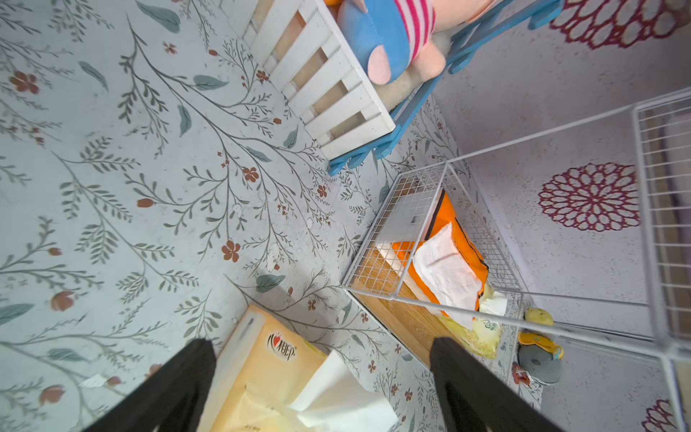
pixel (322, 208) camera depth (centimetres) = 29
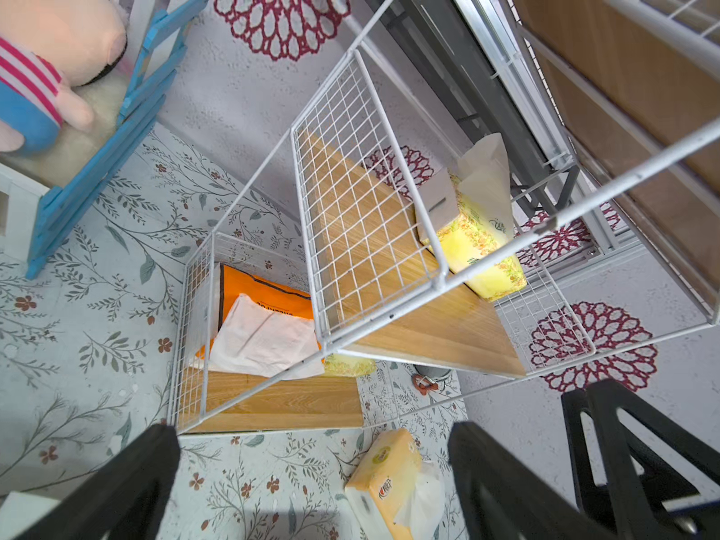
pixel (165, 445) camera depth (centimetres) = 8
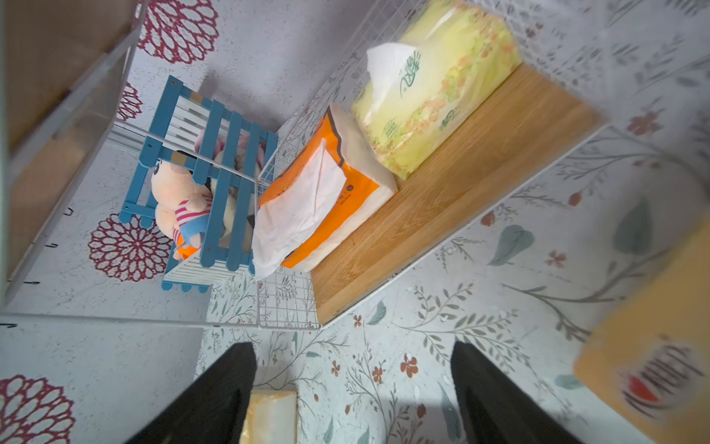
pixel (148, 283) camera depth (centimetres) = 62
